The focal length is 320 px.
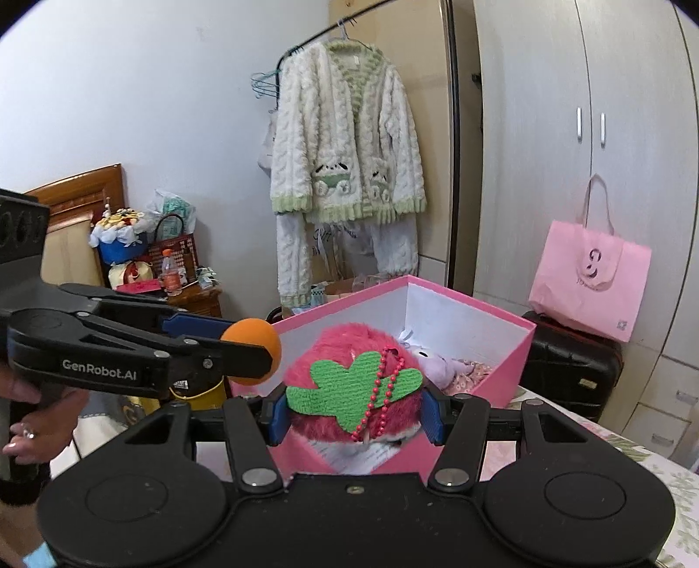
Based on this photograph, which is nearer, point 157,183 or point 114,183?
point 114,183

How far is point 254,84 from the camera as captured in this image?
1.077 m

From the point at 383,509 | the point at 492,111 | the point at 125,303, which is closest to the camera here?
the point at 383,509

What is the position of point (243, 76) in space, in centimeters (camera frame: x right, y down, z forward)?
(-51.5, -108.6, 116.2)

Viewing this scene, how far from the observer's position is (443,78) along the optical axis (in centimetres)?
95.1

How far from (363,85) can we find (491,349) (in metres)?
0.980

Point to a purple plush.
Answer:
[441, 360]

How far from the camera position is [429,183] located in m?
1.180

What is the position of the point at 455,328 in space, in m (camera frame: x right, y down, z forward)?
(0.138, 0.024, 0.430)

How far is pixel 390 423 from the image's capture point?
11.8 centimetres

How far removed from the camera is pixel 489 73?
0.751 m

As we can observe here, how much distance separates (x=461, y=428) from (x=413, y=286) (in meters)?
0.402

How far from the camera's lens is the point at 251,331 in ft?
0.608

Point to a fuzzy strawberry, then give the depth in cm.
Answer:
(349,362), 12.5 cm

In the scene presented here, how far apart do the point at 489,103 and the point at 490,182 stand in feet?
0.873

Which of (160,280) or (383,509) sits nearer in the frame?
(383,509)

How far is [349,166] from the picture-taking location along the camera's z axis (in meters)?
0.970

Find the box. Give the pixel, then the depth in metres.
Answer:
(472,301), 0.399 metres

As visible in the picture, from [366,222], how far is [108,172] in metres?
1.097

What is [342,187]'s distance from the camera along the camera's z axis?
3.240 ft
